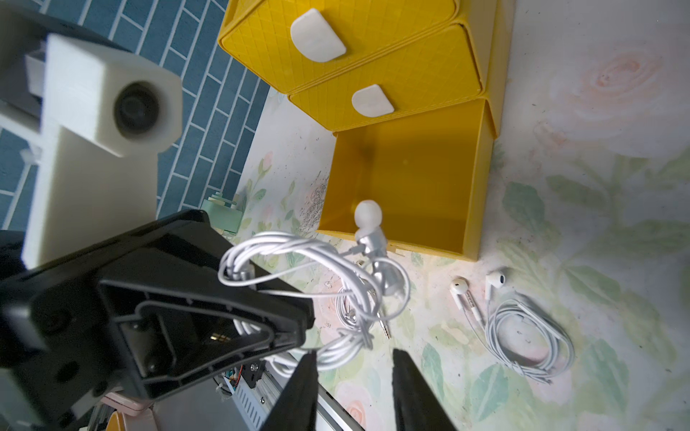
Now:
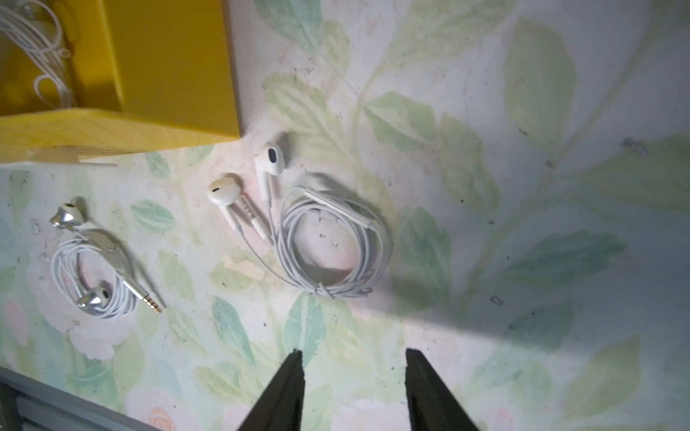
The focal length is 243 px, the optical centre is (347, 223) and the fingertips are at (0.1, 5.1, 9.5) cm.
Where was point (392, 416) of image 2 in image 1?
out of view
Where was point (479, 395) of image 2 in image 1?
out of view
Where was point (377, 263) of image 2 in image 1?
[560, 364]
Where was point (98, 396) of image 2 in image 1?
[320, 375]
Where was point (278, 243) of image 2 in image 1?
[488, 326]
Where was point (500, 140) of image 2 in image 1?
[676, 317]
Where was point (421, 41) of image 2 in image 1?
[613, 246]
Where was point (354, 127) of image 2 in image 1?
[556, 278]
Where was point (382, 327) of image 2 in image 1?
[558, 414]
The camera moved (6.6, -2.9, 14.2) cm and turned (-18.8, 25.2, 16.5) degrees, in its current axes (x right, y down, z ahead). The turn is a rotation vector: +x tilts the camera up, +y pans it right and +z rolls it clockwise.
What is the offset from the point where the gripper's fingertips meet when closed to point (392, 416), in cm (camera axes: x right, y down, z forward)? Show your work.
Match in image 1: out of view, so can't triangulate
Estimated depth ~ 14.0 cm
Right of the camera ~ 2.5 cm
Down from the camera ~ 10.4 cm
From the fingertips = (right, down, depth) - fingertips = (2.5, 10.4, 14.0) - (0.1, 5.1, 9.5) = (2.4, 5.3, 4.5) cm
Between the fingers? no
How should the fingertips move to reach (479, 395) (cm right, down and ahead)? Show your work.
Match in image 1: out of view, so can't triangulate
Estimated depth ~ 12.6 cm
Right of the camera ~ 6.8 cm
Down from the camera ~ 8.4 cm
From the fingertips = (right, down, depth) - fingertips = (6.8, 8.4, 12.6) - (0.1, 5.1, 9.5) = (6.7, 3.3, 3.1) cm
Between the fingers? no
